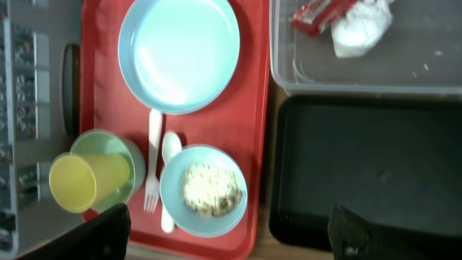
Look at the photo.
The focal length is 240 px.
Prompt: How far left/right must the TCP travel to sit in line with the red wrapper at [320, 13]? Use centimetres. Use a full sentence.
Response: The lateral move that lines the hand up with the red wrapper at [320, 13] is 10.3cm to the right.

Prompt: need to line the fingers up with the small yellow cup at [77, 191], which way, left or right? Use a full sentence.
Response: The lateral correction needed for the small yellow cup at [77, 191] is to the left.

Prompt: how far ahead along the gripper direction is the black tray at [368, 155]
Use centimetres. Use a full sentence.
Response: Depth-wise, along the approach, the black tray at [368, 155] lies in front of the fingers by 18.2cm.

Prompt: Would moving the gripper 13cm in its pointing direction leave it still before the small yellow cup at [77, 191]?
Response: yep

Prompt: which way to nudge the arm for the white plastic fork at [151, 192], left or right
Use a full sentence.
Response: To line up with the white plastic fork at [151, 192], the gripper must shift left.

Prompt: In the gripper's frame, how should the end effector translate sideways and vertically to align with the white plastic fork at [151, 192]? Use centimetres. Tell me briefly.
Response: The gripper should go 12.2cm to the left and 17.1cm down.

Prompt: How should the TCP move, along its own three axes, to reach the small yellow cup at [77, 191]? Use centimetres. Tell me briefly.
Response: Shift 21.1cm to the left, 14.2cm down and 18.4cm forward.

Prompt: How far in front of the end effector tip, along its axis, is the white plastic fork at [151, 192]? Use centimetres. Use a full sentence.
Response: In the pointing direction, the distance still to close between the jaws and the white plastic fork at [151, 192] is 22.0cm.

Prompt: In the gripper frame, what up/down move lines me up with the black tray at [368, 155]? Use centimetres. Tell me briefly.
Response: The gripper should go 8.0cm down.

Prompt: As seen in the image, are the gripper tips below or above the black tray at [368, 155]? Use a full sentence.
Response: The gripper tips appear below the black tray at [368, 155] in the image.

